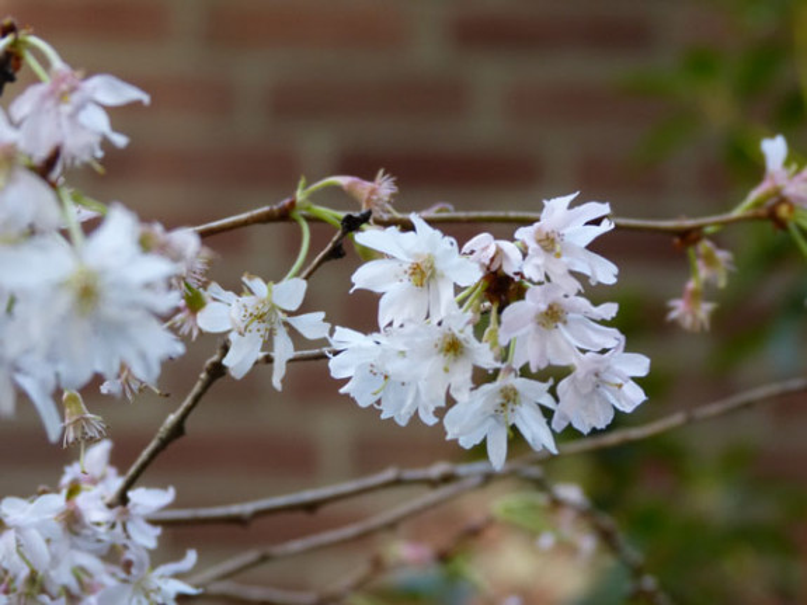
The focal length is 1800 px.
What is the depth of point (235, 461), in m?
1.50
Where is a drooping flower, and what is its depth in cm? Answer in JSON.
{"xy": [70, 115], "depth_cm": 55.5}
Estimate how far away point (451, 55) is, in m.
1.56
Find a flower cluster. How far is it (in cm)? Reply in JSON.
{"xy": [507, 324], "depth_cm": 60.4}
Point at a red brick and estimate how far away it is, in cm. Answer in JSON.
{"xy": [550, 31], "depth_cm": 157.3}
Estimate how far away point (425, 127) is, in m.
1.55
